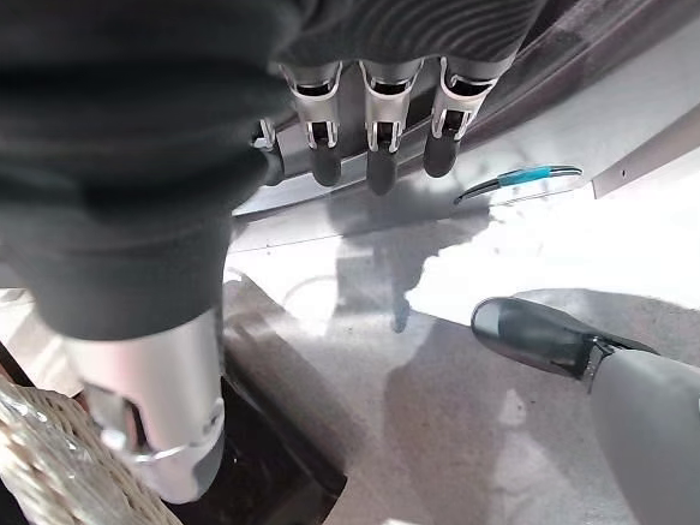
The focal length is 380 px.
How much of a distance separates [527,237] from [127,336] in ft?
1.75

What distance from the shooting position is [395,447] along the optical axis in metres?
0.56

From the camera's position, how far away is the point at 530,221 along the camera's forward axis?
0.52 metres

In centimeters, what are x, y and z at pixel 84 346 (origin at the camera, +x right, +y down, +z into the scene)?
(-4.7, 1.5, 6.5)

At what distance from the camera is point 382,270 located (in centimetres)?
57.9

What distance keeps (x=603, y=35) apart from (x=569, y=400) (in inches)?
18.96

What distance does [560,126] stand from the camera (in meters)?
0.20

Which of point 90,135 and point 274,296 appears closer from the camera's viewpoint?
point 90,135

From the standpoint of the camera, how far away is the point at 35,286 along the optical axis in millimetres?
59

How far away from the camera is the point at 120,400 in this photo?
7.1cm

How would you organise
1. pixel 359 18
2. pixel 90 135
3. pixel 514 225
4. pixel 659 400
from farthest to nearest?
1. pixel 514 225
2. pixel 659 400
3. pixel 359 18
4. pixel 90 135

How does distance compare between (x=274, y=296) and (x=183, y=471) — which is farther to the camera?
(x=274, y=296)

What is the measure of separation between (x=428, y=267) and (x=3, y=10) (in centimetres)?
54.2

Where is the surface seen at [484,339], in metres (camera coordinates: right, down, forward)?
(0.179, 0.103, 0.512)

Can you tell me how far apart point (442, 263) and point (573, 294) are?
0.17m

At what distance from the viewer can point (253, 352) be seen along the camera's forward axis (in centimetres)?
64.3

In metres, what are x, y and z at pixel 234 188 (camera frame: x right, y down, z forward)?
(-0.019, -0.012, 0.063)

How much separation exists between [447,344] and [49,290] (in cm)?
53.3

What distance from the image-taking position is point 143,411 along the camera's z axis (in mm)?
73

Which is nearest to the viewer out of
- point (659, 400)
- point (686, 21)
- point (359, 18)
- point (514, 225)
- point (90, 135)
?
point (90, 135)

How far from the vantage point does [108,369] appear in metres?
0.07

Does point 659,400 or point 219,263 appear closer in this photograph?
point 219,263
